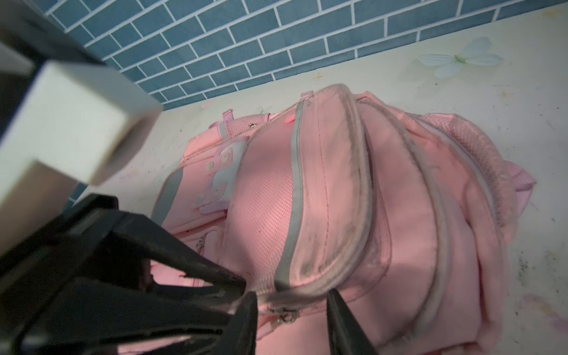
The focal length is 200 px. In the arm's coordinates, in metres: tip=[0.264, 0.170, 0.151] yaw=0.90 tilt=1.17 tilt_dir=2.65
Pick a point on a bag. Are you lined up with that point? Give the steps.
Bag: pixel (352, 195)
Where the gripper would land if it went straight down: (340, 328)
Error right in the picture ≈ 0.039 m
Error up in the picture ≈ 0.057 m
Picture right, in the arm's axes = (cos(yaw), sin(yaw)) = (cos(0.90), sin(0.90)) = (0.622, 0.783)
Picture up, in the arm's axes = (-sin(yaw), cos(yaw)) = (-0.783, 0.622)
Move = error right × picture right + error up × picture up = 0.039 × (0.622, 0.783) + 0.057 × (-0.783, 0.622) = (-0.020, 0.066) m
Target = tip + move = (0.264, 0.170) + (-0.020, 0.066) = (0.244, 0.236) m
Length of the move = √((-0.020)² + 0.066²) = 0.069 m
Lined up (within 0.02 m)? 0.069 ≥ 0.02, so no
